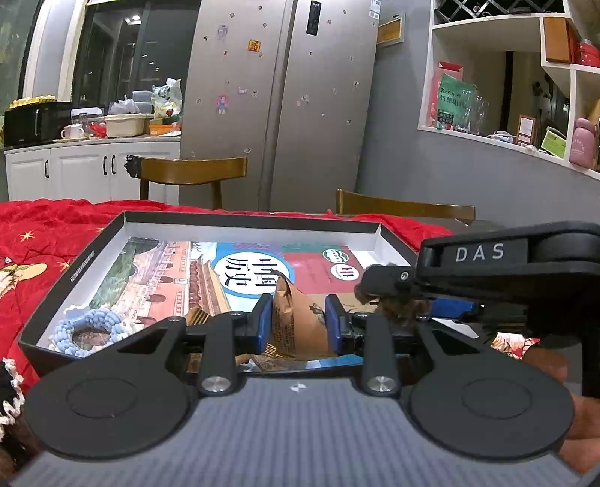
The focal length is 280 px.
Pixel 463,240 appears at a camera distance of 10 cm.
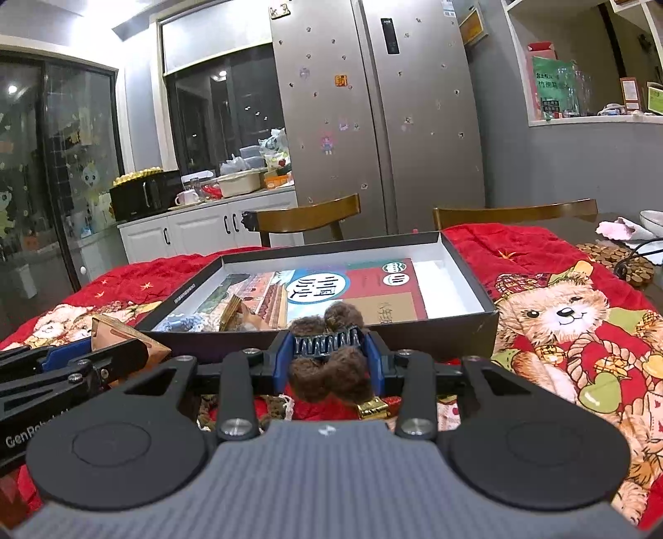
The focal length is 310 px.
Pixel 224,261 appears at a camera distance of 45 cm.
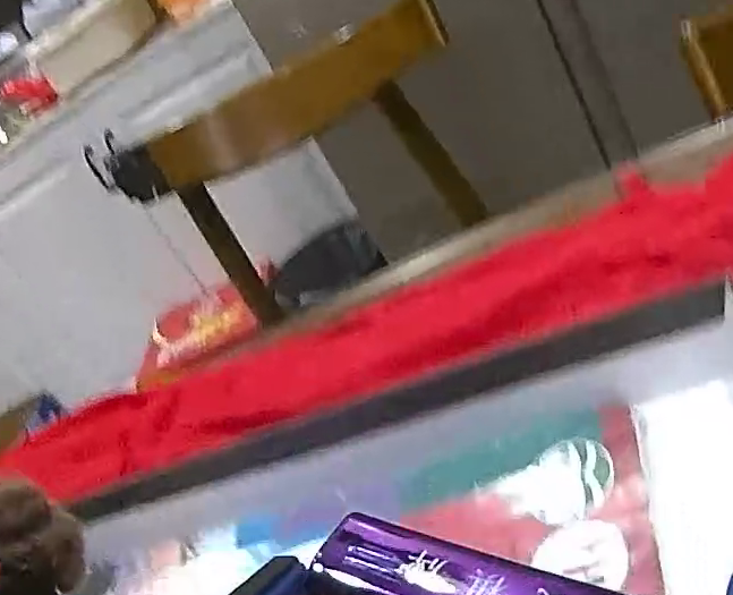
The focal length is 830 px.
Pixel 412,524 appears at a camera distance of 28 cm.
